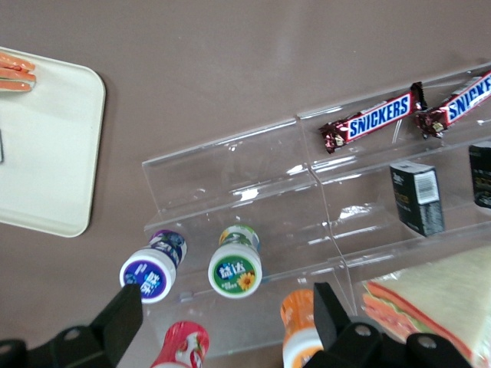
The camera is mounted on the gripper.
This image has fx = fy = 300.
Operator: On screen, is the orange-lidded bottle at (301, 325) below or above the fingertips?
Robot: below
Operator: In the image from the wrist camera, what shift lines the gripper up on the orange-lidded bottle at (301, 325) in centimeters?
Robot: 5.7cm right / 8.9cm down
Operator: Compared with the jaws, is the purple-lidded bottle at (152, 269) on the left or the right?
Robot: left
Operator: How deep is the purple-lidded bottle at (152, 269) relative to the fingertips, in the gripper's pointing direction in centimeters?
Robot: 14.1cm
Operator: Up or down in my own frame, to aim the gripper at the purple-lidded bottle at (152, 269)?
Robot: down
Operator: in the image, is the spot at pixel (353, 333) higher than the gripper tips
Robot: no
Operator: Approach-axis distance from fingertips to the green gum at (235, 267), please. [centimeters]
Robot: 13.9cm
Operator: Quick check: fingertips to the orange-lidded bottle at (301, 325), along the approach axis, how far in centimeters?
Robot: 10.3cm
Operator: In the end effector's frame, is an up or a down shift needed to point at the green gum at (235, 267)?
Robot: down
